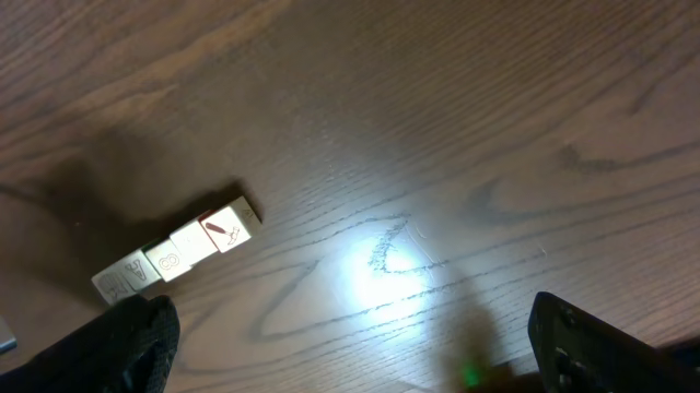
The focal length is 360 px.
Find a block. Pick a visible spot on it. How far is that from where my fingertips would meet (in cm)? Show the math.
Where the fingertips would meet: at (346, 325), depth ≈ 9.5 cm
Block: at (168, 261), depth ≈ 28.7 cm
Forward = object depth - fingertip depth = 28.7 - 9.5 = 19.2 cm
Right of the fingertips ≈ -14.5 cm
Down from the fingertips ≈ 1.9 cm
Straight-line distance = √(forward² + right² + down²) = √(19.2² + (-14.5)² + 1.9²) = 24.1 cm
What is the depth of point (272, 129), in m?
0.280
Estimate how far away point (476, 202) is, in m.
0.279
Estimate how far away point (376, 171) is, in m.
0.281
